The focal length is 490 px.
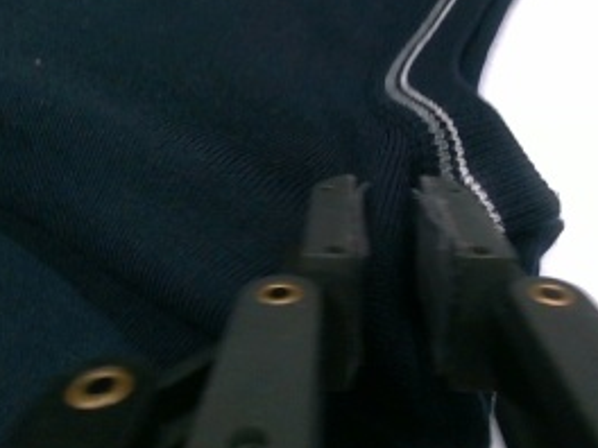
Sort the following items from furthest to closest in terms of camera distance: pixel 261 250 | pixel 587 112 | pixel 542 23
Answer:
1. pixel 542 23
2. pixel 587 112
3. pixel 261 250

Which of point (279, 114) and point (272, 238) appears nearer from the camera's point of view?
point (272, 238)

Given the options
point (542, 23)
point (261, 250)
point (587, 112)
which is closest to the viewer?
point (261, 250)

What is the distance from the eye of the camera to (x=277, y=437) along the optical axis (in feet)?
0.164

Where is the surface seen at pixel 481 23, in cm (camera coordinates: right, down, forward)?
(7.4, -8.1, 19.0)

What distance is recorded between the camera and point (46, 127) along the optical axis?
0.607 ft

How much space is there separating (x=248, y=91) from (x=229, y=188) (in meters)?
0.045

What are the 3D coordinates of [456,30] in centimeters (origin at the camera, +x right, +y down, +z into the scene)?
(6.1, -7.5, 18.2)

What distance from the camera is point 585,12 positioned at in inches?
7.94

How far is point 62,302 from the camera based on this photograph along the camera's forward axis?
166 millimetres

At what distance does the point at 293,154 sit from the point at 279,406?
118mm

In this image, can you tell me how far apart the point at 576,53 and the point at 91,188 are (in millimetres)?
192

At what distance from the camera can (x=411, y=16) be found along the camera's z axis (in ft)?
0.628

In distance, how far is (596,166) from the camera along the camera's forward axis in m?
0.155

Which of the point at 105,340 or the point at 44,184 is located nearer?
the point at 105,340

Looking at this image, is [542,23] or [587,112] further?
[542,23]

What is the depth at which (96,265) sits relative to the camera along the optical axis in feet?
0.549

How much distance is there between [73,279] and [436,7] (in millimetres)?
167

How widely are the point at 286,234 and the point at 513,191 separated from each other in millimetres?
65

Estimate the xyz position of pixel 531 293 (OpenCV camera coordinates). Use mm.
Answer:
(34, 10, 70)

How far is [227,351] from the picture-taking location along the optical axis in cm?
6.3

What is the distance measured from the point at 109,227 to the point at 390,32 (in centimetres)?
12.6

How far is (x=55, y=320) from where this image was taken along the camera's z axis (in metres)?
0.161
